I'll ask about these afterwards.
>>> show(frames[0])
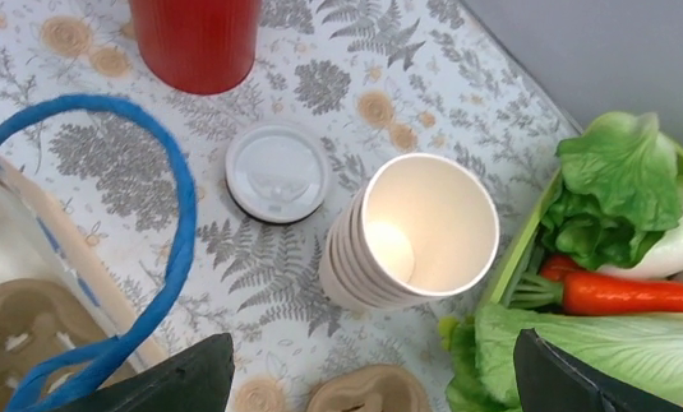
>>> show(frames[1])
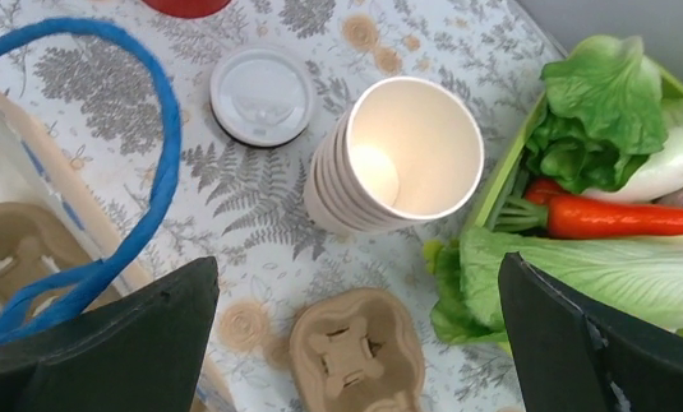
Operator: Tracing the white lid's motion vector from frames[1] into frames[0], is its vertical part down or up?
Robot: down
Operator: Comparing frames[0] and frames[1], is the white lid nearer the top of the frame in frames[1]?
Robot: yes
